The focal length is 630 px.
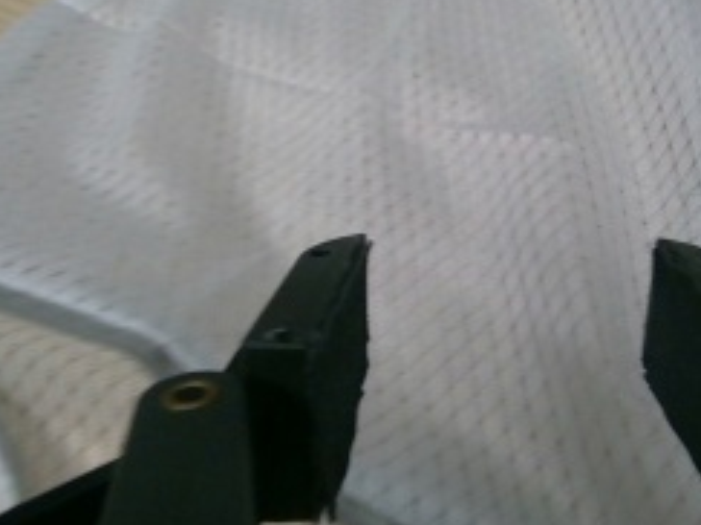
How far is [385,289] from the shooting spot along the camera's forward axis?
176mm

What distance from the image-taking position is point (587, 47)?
202mm

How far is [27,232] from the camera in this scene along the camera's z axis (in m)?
0.20

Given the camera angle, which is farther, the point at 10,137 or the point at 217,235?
the point at 10,137

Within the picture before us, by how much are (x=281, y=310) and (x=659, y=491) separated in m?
0.10

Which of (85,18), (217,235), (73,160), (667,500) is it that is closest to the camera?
(667,500)

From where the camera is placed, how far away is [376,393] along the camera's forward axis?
16.2 cm

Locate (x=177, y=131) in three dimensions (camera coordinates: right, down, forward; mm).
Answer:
(-56, -43, 215)

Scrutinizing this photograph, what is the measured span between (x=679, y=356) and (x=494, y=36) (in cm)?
15.9

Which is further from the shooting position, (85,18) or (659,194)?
(85,18)

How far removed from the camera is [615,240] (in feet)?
0.55

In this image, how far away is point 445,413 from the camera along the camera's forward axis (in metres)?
0.15

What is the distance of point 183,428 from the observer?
2.59 inches

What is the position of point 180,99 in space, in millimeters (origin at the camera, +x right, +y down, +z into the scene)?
(-57, -56, 222)

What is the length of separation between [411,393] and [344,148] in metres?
0.08

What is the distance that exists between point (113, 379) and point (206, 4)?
14.5cm

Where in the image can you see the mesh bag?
(442,76)

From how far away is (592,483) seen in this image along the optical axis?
140 millimetres
